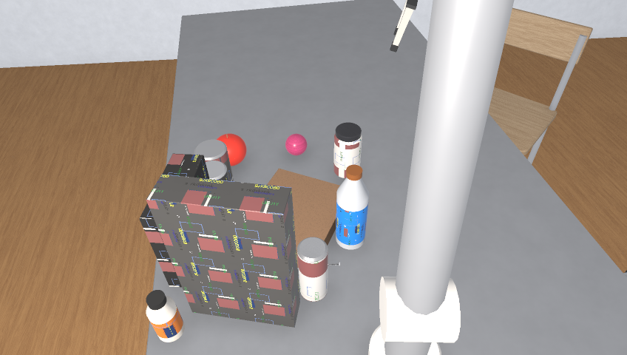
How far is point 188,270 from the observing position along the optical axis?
70.0 centimetres

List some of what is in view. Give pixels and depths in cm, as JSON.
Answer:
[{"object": "bottle", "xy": [164, 316], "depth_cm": 70.8}, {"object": "jar", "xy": [347, 147], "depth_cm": 98.3}, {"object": "ball", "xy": [296, 144], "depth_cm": 108.4}, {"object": "can", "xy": [313, 268], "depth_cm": 73.4}]

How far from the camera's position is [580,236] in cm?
91.2

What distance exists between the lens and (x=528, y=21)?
1867 millimetres

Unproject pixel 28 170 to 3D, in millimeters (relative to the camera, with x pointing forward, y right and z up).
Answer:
(2456, -1631, 40)

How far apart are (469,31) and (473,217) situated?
0.67 m

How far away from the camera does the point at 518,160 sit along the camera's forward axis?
42.99 inches

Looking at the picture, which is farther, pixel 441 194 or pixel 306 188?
pixel 306 188

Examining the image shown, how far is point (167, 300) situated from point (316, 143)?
591 mm

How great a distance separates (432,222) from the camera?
485 millimetres

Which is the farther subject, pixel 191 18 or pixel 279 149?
pixel 191 18

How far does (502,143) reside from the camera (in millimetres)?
1145

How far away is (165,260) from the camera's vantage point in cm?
78.1

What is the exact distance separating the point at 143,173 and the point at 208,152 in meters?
1.62

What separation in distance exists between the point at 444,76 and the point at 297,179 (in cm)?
63.5

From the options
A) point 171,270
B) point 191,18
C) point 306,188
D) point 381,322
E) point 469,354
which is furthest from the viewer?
point 191,18

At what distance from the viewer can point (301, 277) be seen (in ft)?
2.53

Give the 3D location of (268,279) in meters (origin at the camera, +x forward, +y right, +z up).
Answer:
(0.680, -0.072, -0.162)
